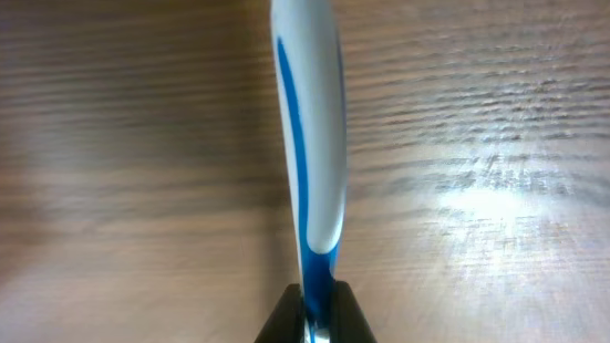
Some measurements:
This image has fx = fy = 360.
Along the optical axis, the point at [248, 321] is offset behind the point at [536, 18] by 6 cm.
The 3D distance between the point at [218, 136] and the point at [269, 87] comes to 2 cm.
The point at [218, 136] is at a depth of 10 cm.
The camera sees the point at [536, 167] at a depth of 10 cm.
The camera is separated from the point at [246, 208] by 11 cm.
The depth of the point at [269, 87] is 9 cm.
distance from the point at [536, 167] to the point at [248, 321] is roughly 12 cm
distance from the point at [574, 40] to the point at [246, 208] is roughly 10 cm
